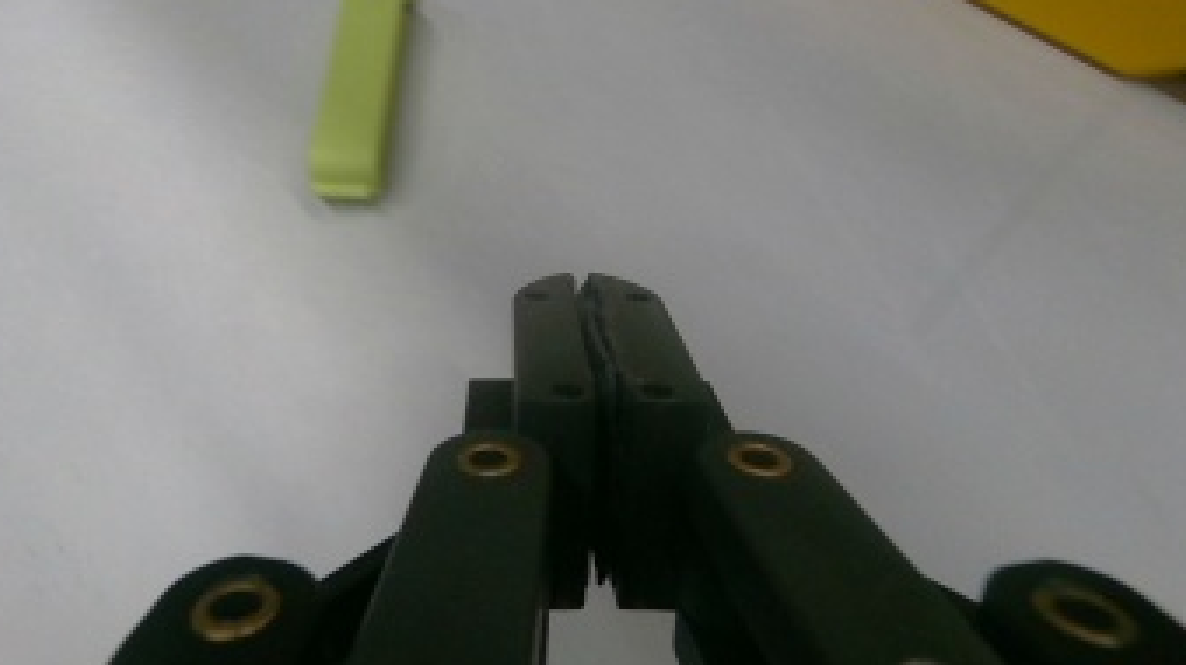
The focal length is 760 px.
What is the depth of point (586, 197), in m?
0.151
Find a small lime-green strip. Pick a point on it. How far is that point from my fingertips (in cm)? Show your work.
Where the fingertips would meet: pixel (580, 365), depth ≈ 11.2 cm
Small lime-green strip: pixel (358, 103), depth ≈ 15.0 cm
Forward = object depth − fingertip depth = 15.0 − 11.2 = 3.8 cm
Right of the fingertips ≈ -4.1 cm
Down from the fingertips ≈ -5.0 cm
Total distance = √(forward² + right² + down²) = √(3.8² + (-4.1)² + (-5.0)²) = 7.5 cm
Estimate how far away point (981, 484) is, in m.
0.123
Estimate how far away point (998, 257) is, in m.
0.145
